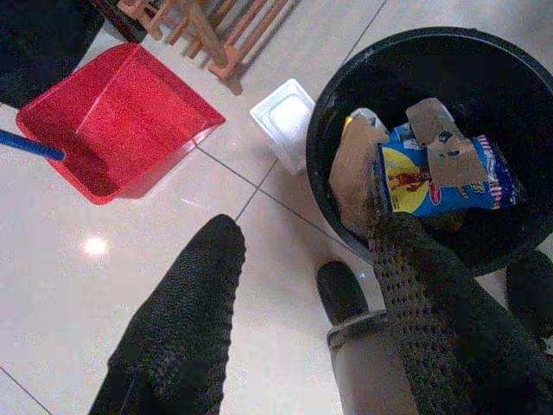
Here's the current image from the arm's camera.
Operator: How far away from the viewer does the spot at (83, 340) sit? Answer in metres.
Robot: about 0.651 m
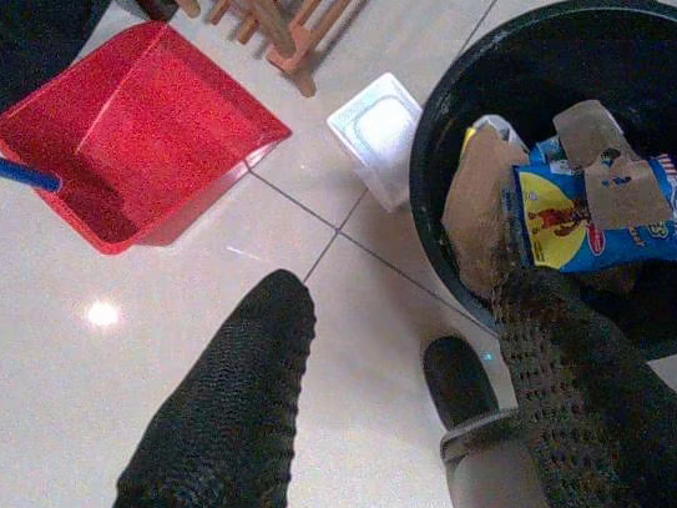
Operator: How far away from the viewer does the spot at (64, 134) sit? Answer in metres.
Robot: about 0.686 m
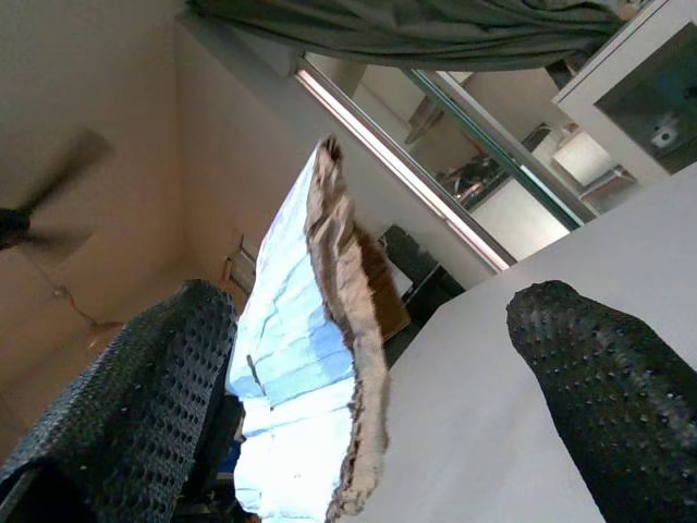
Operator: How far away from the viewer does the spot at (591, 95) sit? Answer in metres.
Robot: about 0.968 m
